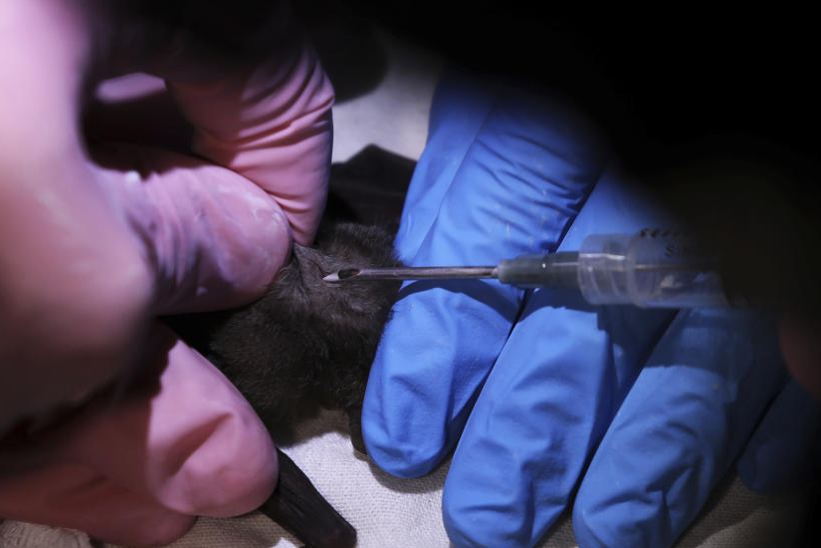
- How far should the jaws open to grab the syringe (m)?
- The width across the syringe works out to 0.010 m.
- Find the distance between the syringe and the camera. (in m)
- The distance from the camera to the syringe comes out to 0.134 m.
